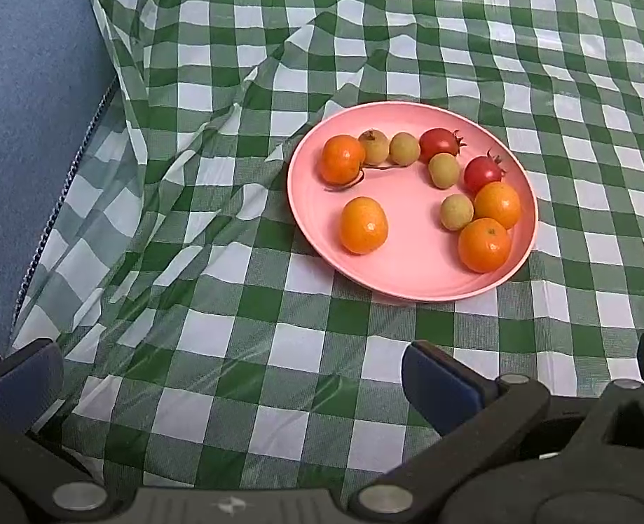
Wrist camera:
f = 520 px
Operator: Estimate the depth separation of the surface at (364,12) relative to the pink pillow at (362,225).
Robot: I can't spot any pink pillow.
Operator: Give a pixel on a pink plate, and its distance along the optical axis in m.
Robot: (410,273), 0.371 meters
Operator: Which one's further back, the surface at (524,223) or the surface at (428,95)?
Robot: the surface at (428,95)
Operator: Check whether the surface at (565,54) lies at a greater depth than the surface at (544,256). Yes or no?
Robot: yes
